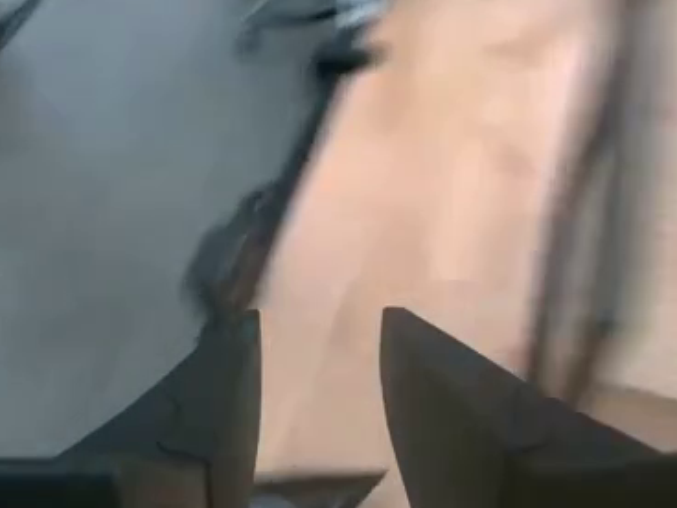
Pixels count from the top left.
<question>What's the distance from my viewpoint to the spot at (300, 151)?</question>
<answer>about 18.6 inches</answer>
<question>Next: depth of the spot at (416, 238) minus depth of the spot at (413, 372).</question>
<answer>about 12.6 inches</answer>
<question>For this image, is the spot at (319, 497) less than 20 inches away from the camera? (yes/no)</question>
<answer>yes</answer>
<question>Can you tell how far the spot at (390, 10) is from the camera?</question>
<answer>about 22.7 inches</answer>
